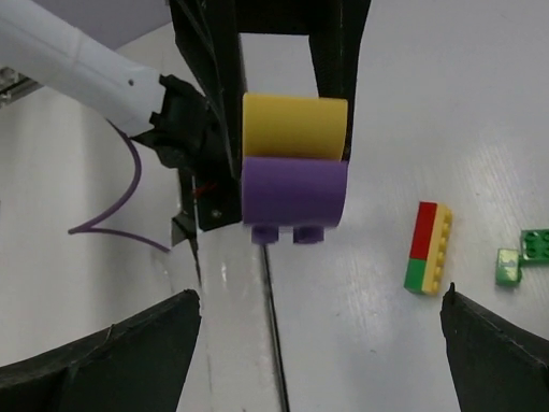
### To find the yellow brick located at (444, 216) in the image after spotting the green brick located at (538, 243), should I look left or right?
left

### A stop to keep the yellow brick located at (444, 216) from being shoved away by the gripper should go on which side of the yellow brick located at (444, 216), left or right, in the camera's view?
right

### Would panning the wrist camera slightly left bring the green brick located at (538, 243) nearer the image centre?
no

